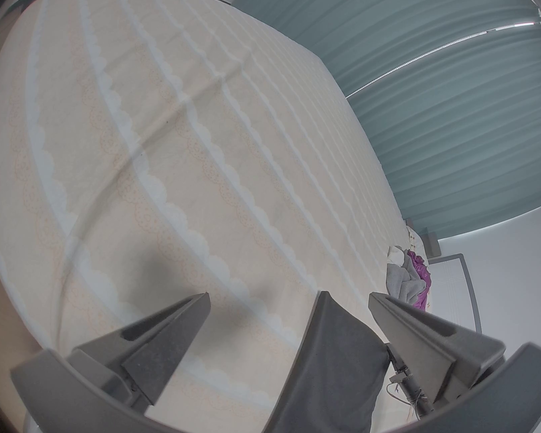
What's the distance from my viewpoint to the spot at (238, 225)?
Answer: about 17.7 centimeters
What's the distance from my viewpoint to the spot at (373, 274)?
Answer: about 39.5 centimeters
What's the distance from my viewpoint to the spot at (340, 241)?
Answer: about 31.2 centimeters
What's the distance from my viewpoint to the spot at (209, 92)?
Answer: about 19.2 centimeters
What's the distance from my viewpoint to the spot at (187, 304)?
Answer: about 8.1 centimeters
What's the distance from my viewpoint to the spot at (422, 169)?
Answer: about 114.5 centimeters
